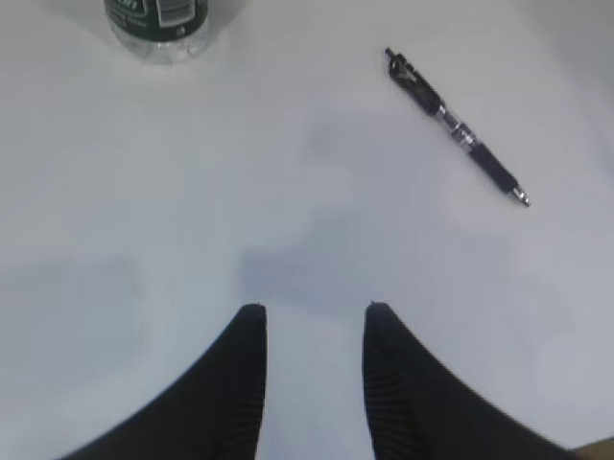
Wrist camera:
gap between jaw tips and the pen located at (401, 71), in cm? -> approx 25.4 centimeters
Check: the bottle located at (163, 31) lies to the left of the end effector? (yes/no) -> Yes
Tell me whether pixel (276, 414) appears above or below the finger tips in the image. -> Below.
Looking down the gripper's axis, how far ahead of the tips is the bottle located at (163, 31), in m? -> 0.185 meters.
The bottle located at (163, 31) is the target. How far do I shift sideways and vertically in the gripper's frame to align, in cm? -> Left: 8.5 centimeters, then up: 7.3 centimeters.
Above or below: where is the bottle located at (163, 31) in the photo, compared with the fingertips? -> Above.
